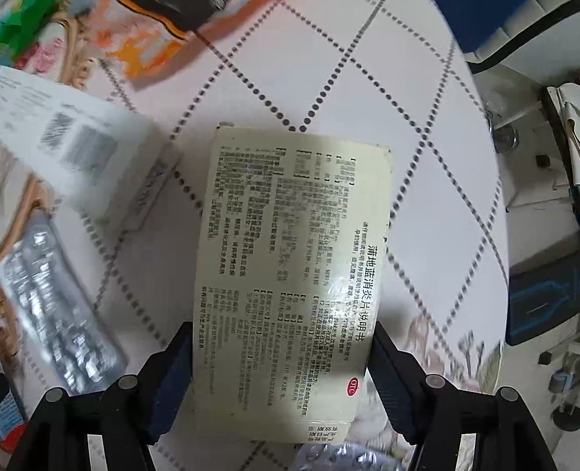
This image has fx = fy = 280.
**Question:** From this vantage point, how far off is the spot at pixel [233, 368]?
a. 16.3cm
b. 4.8cm
c. 2.6cm
d. 8.9cm
**Answer:** d

**Question:** How far would I have to move to get from the spot at pixel [217, 398] to the spot at pixel [340, 266] in a straight line?
a. 2.6cm
b. 4.2cm
c. 6.7cm
d. 10.8cm
**Answer:** c

**Question:** How much farther away does the spot at pixel [78, 355] sit than the spot at pixel [340, 266]?
a. 1.6cm
b. 2.8cm
c. 0.9cm
d. 5.0cm
**Answer:** b

**Question:** Range to the spot at pixel [169, 172]?
a. 25.7cm
b. 13.0cm
**Answer:** b

**Question:** how far the spot at pixel [407, 385] from the spot at pixel [78, 355]
a. 5.5cm
b. 17.3cm
c. 30.7cm
d. 9.7cm
**Answer:** b

**Question:** Depth to the spot at pixel [217, 398], please.
a. 8.9cm
b. 18.6cm
c. 4.3cm
**Answer:** a

**Question:** Order the spot at pixel [467, 273] and the spot at pixel [407, 385] by distance to the camera: which is closest?
a. the spot at pixel [467, 273]
b. the spot at pixel [407, 385]
**Answer:** b

